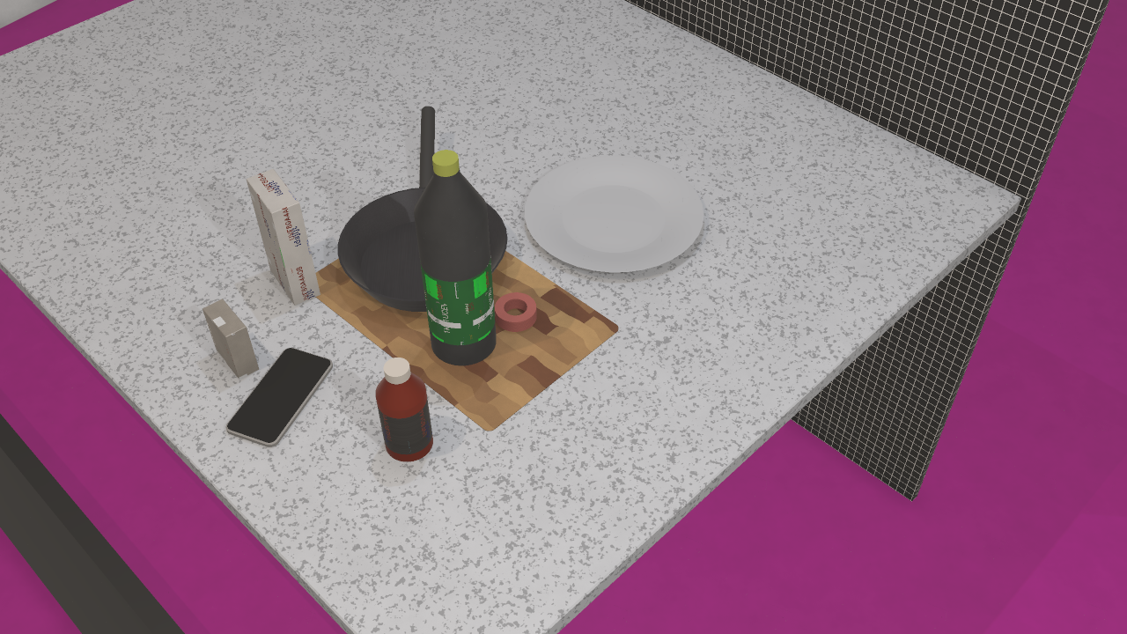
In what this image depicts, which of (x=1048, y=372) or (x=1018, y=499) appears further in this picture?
(x=1048, y=372)

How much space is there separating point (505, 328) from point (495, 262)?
110 mm

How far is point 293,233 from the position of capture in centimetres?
147.0

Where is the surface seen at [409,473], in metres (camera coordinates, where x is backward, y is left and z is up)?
(-1.354, 0.187, -0.190)

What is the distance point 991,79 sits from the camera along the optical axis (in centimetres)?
163.9

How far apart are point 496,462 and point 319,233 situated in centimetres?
50.7

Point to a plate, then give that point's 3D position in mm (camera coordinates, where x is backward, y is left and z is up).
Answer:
(614, 213), at (-1681, -76, 156)

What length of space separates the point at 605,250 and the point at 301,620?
3.254 ft

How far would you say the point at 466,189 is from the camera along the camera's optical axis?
1.302 meters

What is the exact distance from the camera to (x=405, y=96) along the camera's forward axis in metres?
1.901

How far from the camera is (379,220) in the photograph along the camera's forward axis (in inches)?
64.72

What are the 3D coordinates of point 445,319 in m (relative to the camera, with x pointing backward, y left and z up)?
(-1.412, 0.149, -0.003)

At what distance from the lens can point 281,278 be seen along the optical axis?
5.099 feet

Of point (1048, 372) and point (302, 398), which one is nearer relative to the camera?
point (302, 398)

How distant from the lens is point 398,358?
1293 mm

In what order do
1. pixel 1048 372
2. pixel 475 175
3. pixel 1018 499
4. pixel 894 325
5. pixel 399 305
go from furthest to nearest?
pixel 1048 372
pixel 1018 499
pixel 894 325
pixel 475 175
pixel 399 305

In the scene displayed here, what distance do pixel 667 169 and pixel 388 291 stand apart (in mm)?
481

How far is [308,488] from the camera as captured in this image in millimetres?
1339
